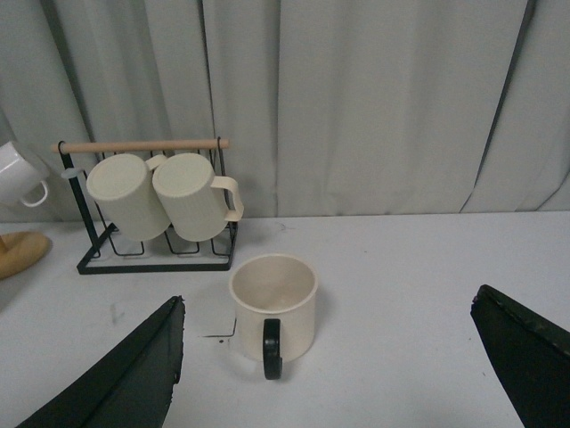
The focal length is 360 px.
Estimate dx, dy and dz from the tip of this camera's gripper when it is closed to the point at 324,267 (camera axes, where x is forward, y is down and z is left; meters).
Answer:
(0.424, 0.049, -0.050)

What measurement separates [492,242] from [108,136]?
634 millimetres

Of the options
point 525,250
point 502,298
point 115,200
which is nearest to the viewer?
point 502,298

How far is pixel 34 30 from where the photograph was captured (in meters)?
0.452

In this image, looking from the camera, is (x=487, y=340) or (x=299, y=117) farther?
(x=299, y=117)

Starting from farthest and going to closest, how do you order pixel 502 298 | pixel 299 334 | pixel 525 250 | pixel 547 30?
pixel 525 250, pixel 547 30, pixel 299 334, pixel 502 298

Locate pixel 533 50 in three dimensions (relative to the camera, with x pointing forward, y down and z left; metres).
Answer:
(0.468, -0.224, -0.331)

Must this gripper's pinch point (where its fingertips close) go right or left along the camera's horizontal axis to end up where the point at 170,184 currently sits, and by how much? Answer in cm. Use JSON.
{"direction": "left", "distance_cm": 14.6}

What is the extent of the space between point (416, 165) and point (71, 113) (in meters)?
0.538

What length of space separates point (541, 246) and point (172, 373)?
2.110 feet

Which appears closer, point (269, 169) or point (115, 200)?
point (115, 200)

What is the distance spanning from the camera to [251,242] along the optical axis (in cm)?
58.5

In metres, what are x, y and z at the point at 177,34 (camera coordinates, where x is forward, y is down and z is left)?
(0.450, -0.235, 0.138)

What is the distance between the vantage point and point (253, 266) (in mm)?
406

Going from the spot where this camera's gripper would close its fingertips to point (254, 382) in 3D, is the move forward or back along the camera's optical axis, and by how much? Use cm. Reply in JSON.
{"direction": "forward", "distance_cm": 26.6}

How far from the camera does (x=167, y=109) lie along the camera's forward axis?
51.2 cm

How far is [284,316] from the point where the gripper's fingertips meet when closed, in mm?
249

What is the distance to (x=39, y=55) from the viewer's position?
46.8 centimetres

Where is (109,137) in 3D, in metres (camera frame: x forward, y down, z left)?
(0.548, -0.125, 0.274)

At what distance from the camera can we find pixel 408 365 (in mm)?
378

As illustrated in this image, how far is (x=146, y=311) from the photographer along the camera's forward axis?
45.4 centimetres

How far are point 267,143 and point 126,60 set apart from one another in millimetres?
225

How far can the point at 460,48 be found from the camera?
47.2 centimetres

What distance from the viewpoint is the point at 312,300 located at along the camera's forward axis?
35.2 cm

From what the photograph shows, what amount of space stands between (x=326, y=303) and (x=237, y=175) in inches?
10.24

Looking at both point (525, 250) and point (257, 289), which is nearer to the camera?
point (257, 289)

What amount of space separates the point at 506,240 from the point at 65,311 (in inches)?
26.17
